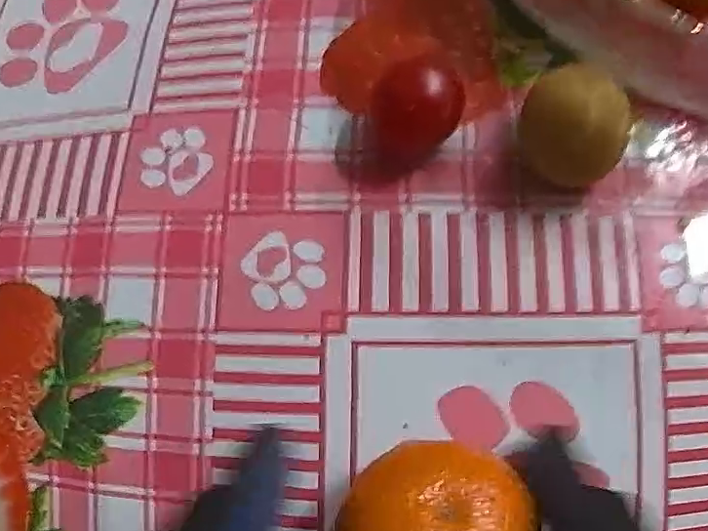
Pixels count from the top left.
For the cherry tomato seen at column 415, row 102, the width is 2.4 centimeters.
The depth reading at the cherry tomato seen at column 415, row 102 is 12.9 centimeters.
